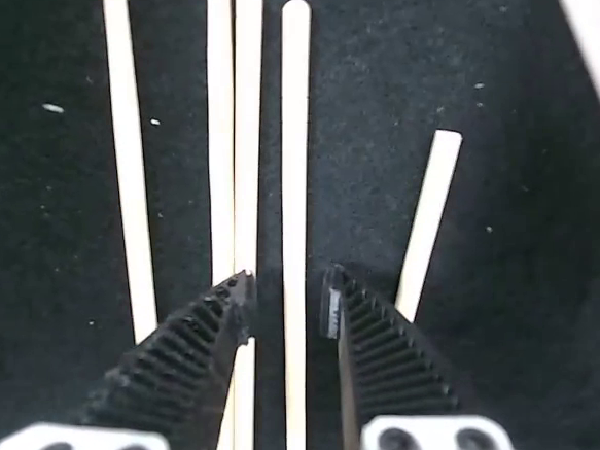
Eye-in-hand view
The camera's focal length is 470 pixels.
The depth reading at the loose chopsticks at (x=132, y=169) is 11.4 centimetres.
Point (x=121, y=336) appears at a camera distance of 12.9 centimetres.
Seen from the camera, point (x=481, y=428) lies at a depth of 7.6 centimetres.
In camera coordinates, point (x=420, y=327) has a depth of 13.3 centimetres.
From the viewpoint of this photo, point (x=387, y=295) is 12.9 centimetres away.
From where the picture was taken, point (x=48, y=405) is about 13.5 centimetres away.
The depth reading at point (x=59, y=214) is 11.7 centimetres.
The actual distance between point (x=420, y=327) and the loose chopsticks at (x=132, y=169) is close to 8.8 centimetres.
